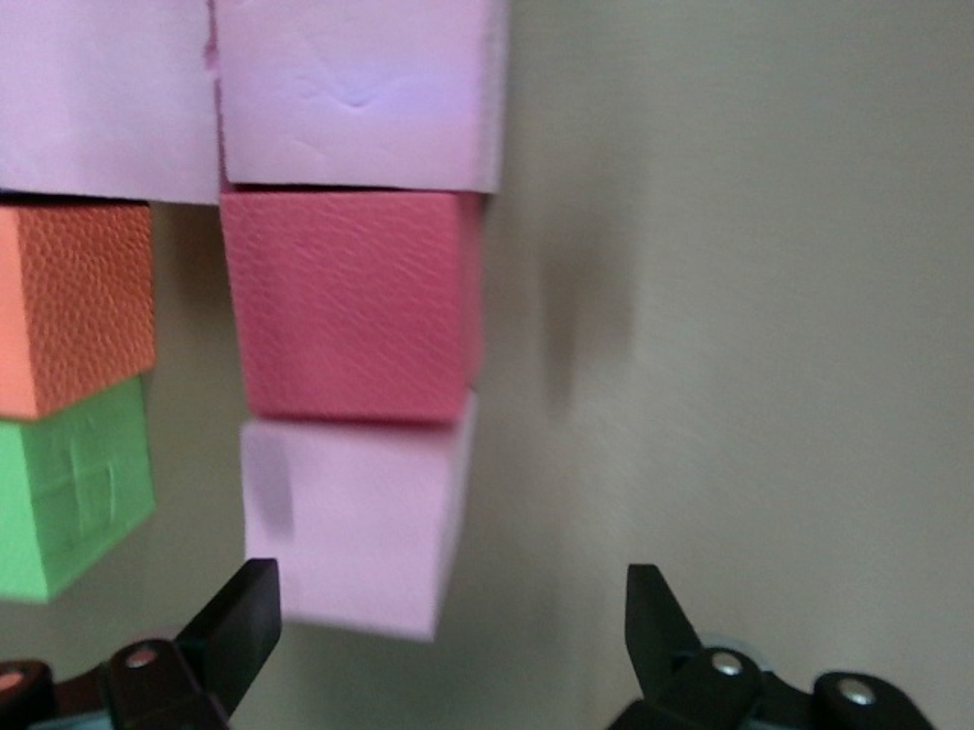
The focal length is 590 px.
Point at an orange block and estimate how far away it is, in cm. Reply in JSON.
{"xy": [76, 259], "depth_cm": 17.5}
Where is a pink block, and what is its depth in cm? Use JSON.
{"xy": [353, 505], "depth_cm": 16.6}
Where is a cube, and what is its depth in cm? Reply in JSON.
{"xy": [76, 479], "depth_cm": 19.4}
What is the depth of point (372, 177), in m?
0.142
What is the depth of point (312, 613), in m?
0.176
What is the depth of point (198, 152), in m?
0.144
